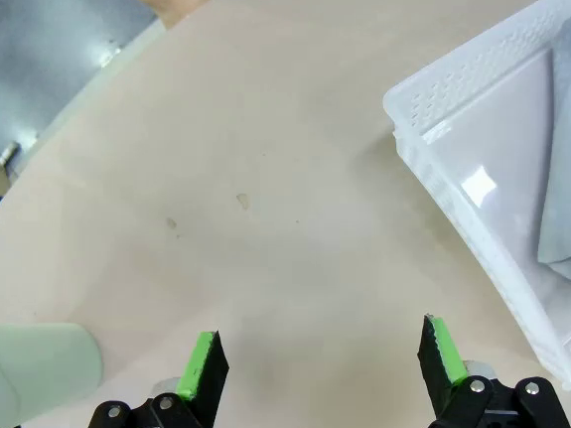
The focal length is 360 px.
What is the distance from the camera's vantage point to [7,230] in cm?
31.9

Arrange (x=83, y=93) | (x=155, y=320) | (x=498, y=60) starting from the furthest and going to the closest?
(x=83, y=93), (x=155, y=320), (x=498, y=60)

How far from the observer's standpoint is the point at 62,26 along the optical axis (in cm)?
149.9

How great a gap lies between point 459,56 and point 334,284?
0.552ft

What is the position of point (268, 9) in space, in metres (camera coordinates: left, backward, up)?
(0.016, -0.289, 0.185)

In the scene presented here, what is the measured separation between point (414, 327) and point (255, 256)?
12.2 cm

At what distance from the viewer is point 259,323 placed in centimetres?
24.8

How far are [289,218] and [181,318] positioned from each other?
11.3cm

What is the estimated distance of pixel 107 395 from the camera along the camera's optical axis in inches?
10.39

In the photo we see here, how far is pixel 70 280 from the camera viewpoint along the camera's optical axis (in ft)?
0.946

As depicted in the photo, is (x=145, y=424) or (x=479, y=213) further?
(x=479, y=213)

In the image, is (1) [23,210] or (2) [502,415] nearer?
(2) [502,415]

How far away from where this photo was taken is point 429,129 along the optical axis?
241 mm

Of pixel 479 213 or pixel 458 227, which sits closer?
pixel 479 213

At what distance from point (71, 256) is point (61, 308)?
5.2 centimetres

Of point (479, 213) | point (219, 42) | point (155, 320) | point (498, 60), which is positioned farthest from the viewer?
point (219, 42)

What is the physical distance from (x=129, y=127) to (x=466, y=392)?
315mm

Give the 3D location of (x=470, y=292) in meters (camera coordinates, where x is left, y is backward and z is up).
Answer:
(-0.127, -0.222, -0.053)

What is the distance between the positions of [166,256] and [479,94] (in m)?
0.274

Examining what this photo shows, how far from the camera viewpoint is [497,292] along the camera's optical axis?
0.217 meters

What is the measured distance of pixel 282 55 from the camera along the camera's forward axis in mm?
278

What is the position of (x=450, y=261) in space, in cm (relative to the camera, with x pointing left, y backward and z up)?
(-11.3, -22.8, -3.2)

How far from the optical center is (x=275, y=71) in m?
0.276
